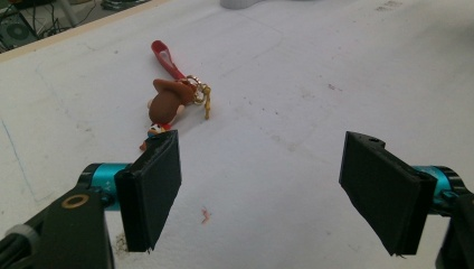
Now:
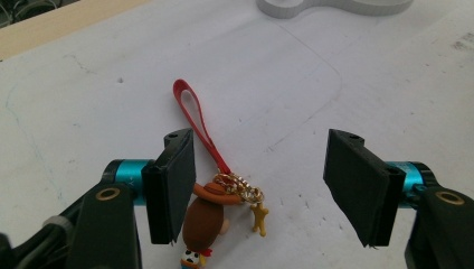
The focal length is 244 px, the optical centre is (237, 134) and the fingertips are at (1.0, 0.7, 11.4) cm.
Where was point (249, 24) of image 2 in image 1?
[213, 14]
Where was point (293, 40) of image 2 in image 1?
[246, 19]
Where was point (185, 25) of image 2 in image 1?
[165, 19]
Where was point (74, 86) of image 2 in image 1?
[83, 58]
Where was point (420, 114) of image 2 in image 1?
[347, 47]
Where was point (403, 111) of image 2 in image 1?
[331, 47]
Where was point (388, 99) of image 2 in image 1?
[320, 41]
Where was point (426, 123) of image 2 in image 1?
[351, 52]
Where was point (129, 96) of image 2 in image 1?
[121, 59]
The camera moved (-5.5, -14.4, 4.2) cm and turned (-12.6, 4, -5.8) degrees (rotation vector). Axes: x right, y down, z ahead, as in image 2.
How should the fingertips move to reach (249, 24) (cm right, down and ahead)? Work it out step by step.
In image 1: (213, 14)
Lens distortion: small
Corrected for the turn = (213, 14) rotated by (12.6, -4, 5.8) degrees = (208, -67)
Parallax in y = -67 - 24 = -91 px
Pixels from centre = -67 - 134 = -201 px
Depth = (focal length * move down - pixels from centre * move ahead) / parallax = (244 * (-14.4) - (-201) * 4.2) / (-91) = (-3513.6 - (-844.2)) / (-91) = -2669.4 / (-91) = 29.3 cm
Right of the camera = (x - centre x) * depth / focal length = (249 - 237) * 29.3 / 244 = 1.4 cm
Down from the camera = (y - centre y) * depth / focal length = (24 - 134) * 29.3 / 244 = -13.2 cm
Offset = (right, down, depth) - fingertips = (1.4, -13.2, 29.3) - (1.0, 0.7, 11.4) = (0.4, -13.9, 17.9) cm
Between the fingers? no
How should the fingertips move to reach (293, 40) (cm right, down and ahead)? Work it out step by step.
In image 1: (246, 19)
Lens distortion: small
Corrected for the turn = (246, 19) rotated by (12.6, -4, 5.8) degrees = (245, -54)
Parallax in y = -54 - 40 = -94 px
Pixels from centre = -54 - 134 = -188 px
Depth = (focal length * move down - pixels from centre * move ahead) / parallax = (244 * (-14.4) - (-188) * 4.2) / (-94) = (-3513.6 - (-789.6)) / (-94) = -2724 / (-94) = 29.0 cm
Right of the camera = (x - centre x) * depth / focal length = (293 - 237) * 29.0 / 244 = 6.7 cm
Down from the camera = (y - centre y) * depth / focal length = (40 - 134) * 29.0 / 244 = -11.2 cm
Offset = (right, down, depth) - fingertips = (6.7, -11.2, 29.0) - (1.0, 0.7, 11.4) = (5.7, -11.9, 17.6) cm
Between the fingers? no
